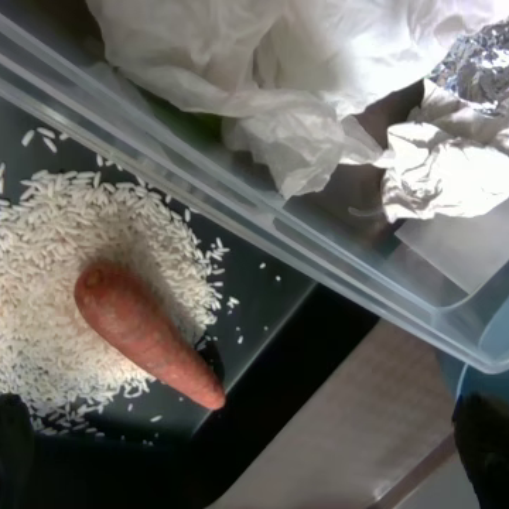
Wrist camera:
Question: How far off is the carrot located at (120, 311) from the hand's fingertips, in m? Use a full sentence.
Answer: The straight-line distance between the gripper tips and the carrot located at (120, 311) is 0.098 meters.

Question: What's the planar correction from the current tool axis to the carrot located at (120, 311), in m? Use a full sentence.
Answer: The alignment correction needed for the carrot located at (120, 311) in the end effector's frame is 0.046 meters to the left and 0.028 meters down.

